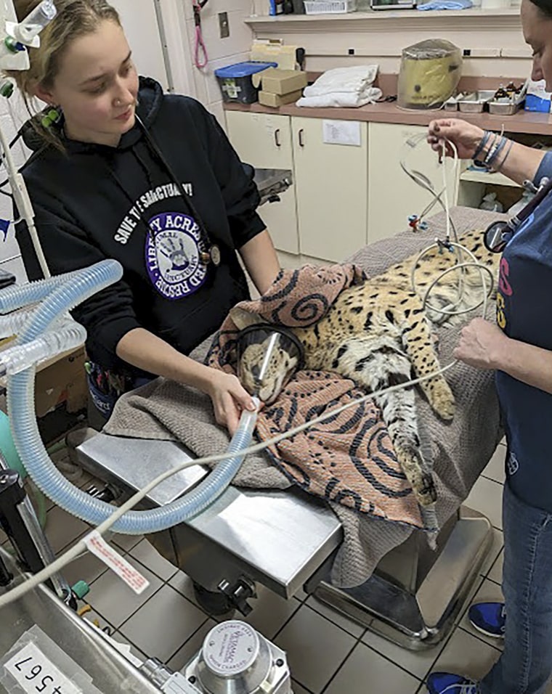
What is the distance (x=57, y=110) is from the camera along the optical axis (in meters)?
1.28

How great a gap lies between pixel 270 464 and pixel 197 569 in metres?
0.27

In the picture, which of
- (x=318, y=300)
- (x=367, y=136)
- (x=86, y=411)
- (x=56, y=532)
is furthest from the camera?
(x=367, y=136)

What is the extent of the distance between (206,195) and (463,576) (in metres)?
1.34

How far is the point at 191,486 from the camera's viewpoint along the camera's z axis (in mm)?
1098

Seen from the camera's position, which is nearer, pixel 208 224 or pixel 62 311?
pixel 62 311

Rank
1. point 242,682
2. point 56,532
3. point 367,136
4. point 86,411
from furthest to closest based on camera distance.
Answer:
point 367,136 > point 86,411 > point 56,532 > point 242,682

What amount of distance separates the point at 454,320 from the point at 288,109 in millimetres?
2252

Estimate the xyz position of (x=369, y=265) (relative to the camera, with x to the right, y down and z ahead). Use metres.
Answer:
(0.27, -0.23, 1.74)

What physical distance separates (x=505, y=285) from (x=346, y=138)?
236cm

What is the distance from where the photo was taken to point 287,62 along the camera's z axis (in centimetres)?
356

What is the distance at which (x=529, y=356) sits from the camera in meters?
0.96

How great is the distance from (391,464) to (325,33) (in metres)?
3.09

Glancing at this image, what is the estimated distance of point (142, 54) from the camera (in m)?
3.21

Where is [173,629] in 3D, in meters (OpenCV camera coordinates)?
(-0.31, 0.85, 1.84)

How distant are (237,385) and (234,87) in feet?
9.07

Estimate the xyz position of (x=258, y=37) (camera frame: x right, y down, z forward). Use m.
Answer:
(-0.11, -1.91, 3.75)

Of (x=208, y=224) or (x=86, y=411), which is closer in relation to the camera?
(x=208, y=224)

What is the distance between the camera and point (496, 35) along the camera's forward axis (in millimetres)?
2959

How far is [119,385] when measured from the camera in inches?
60.2

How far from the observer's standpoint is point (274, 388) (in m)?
1.25

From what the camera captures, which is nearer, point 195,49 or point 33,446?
point 33,446

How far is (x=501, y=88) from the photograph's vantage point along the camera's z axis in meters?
2.91
